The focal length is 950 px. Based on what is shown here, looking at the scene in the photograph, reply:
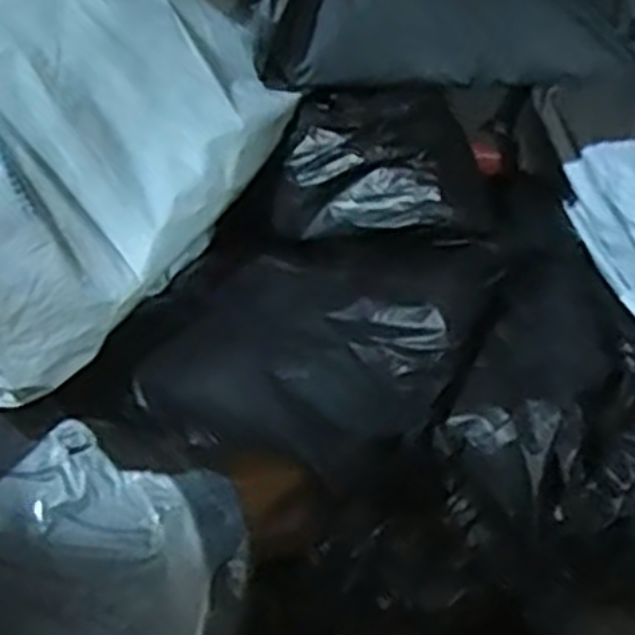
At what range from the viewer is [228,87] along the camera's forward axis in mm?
558

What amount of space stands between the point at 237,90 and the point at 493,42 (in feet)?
0.51

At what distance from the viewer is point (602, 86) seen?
669 mm

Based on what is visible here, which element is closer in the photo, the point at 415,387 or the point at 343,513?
the point at 415,387

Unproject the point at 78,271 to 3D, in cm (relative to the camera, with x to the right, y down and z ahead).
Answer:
(-11.7, -2.3, 46.4)

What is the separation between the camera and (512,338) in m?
0.57

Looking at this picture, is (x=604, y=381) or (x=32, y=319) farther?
(x=604, y=381)

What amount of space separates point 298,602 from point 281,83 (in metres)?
0.31

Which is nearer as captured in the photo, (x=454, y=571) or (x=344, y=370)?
(x=344, y=370)

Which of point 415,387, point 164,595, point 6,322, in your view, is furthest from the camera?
point 164,595

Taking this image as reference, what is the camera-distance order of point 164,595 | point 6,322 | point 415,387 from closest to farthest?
point 6,322 < point 415,387 < point 164,595

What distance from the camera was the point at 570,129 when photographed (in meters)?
0.68

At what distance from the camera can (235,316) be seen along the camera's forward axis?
535 millimetres

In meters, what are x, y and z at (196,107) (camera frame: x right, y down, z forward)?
(-0.069, -0.119, 0.532)

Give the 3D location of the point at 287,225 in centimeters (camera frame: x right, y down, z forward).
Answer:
(-1.8, -5.5, 56.9)

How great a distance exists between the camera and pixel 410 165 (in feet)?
1.84

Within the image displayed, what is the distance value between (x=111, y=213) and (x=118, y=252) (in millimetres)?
20

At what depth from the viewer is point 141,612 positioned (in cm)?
55.4

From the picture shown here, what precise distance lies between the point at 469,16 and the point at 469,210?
11.6 cm

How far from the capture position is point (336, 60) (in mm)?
565

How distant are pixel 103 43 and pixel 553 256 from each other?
1.074ft

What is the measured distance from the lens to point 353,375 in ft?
1.58

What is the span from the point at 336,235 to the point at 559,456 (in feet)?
0.59
